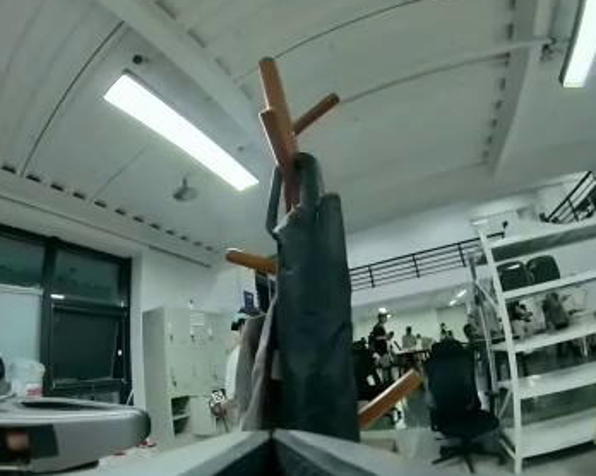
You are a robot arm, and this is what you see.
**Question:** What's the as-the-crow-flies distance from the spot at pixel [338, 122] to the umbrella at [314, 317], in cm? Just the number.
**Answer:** 195.3

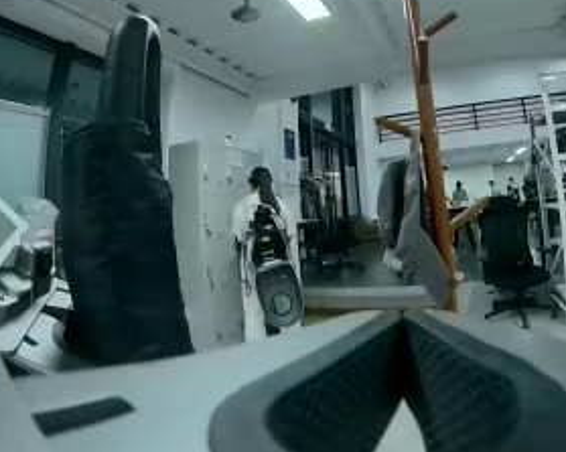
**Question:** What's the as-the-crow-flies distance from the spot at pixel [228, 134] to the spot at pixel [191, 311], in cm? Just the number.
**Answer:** 173.1

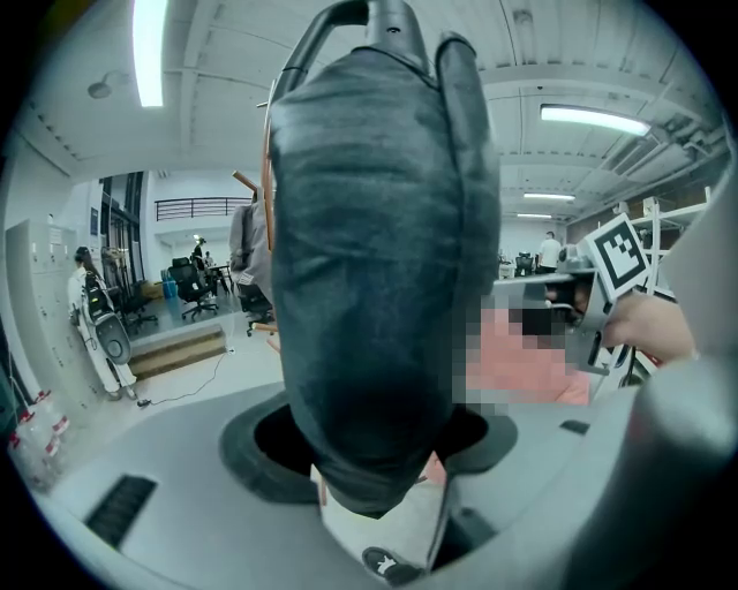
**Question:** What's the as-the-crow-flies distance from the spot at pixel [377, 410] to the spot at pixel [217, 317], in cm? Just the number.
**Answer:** 287.9

